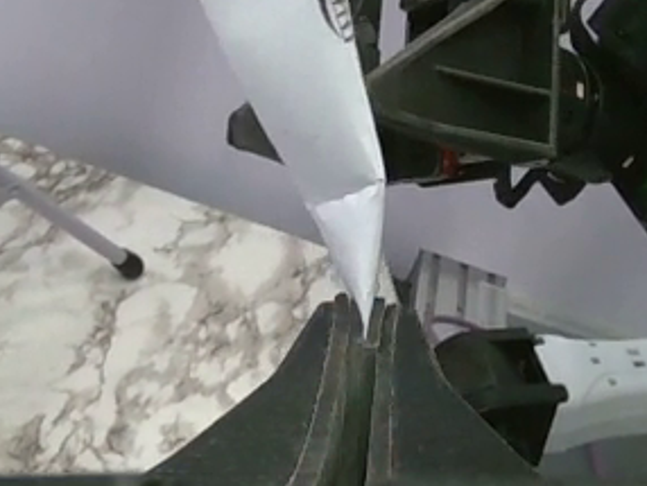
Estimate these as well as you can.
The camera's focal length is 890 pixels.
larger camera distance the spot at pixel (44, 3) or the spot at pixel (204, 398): spot at pixel (44, 3)
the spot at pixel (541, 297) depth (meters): 0.875
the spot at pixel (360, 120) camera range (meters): 0.124
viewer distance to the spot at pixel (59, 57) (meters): 0.827
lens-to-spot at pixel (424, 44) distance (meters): 0.297
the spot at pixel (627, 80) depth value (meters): 0.403
